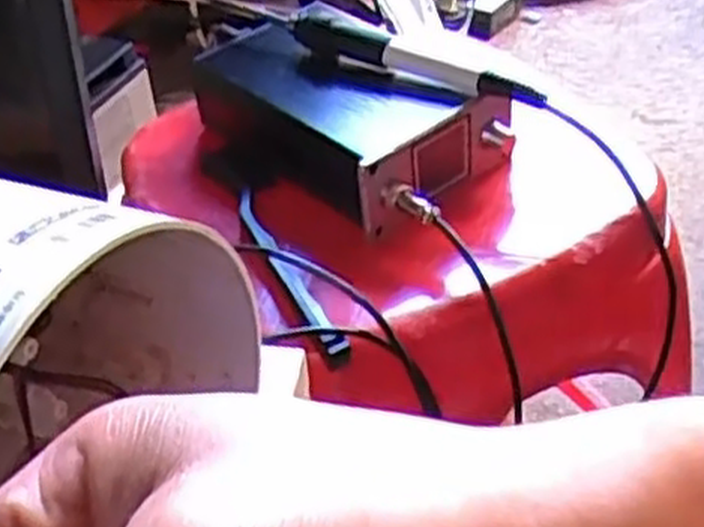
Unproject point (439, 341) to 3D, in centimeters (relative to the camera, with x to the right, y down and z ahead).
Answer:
(4.0, 3.6, 45.3)

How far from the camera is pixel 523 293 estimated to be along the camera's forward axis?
0.464 metres

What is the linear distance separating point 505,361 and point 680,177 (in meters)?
0.806

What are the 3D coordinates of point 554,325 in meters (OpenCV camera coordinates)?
(0.098, 0.030, 0.476)

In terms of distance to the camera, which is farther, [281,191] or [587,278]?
[281,191]

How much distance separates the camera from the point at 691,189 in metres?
1.175

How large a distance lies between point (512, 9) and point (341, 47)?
109.9 centimetres

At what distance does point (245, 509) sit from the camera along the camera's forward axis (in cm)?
14.6

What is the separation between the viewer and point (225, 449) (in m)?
0.164

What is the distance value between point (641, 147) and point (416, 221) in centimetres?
85.8

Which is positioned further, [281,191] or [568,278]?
[281,191]

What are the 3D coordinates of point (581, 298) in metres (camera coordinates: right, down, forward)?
(0.112, 0.017, 0.482)

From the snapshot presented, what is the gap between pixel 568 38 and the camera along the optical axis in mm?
1533

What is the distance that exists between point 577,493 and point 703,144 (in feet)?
3.779

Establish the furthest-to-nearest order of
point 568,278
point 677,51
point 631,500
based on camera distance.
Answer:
point 677,51 → point 568,278 → point 631,500

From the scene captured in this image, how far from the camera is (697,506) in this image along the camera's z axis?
18.3 cm

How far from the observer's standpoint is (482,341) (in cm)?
46.2

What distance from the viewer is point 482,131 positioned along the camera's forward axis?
1.681 ft

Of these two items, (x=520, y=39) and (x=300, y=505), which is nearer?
(x=300, y=505)

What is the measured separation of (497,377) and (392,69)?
0.566 feet

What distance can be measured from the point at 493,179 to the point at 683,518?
0.355 metres

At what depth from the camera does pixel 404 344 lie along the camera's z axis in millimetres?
449

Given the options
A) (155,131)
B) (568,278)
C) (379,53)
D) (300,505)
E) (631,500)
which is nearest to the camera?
(300,505)
